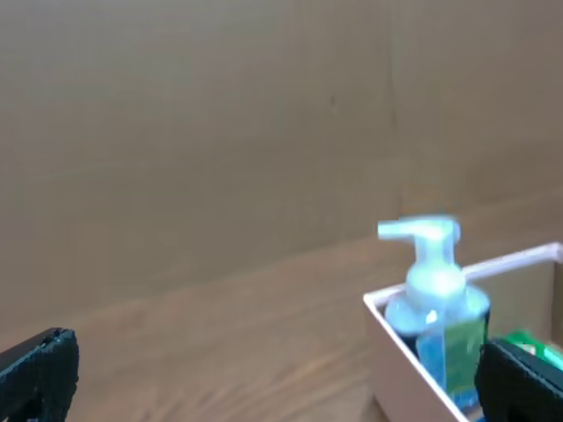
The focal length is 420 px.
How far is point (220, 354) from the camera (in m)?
0.469
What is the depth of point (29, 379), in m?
0.077
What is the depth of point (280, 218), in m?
0.659
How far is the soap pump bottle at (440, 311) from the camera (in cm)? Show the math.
Physical size ≈ 7.8 cm
Edges: (385, 316), (489, 308)
Apparent size = √((489 − 385)² + (316 − 308)²) = 104 px
Depth = focal length × physical size ÷ apparent size = 420 × 7.8 ÷ 104 = 31.5 cm
